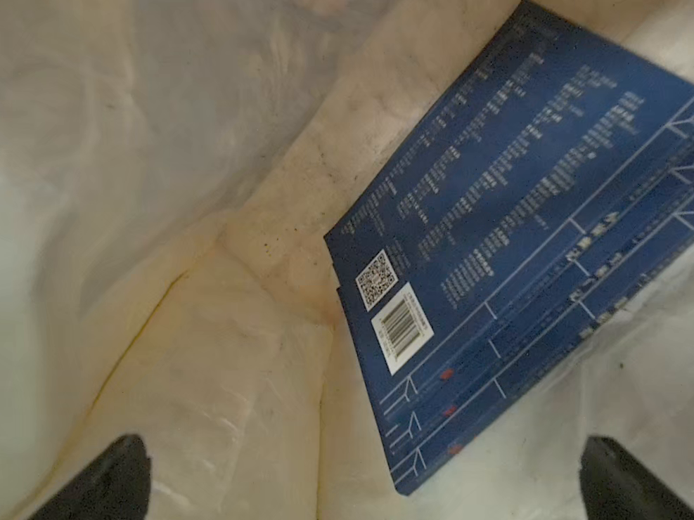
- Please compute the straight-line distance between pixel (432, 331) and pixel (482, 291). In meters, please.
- 0.033 meters
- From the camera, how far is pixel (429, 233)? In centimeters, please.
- 25.1 centimeters
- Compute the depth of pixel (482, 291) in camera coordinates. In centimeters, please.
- 22.2 centimeters
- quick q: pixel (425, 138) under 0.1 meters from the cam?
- nope
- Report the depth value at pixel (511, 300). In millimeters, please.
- 211 millimeters
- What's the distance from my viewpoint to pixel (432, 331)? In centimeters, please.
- 23.9 centimeters
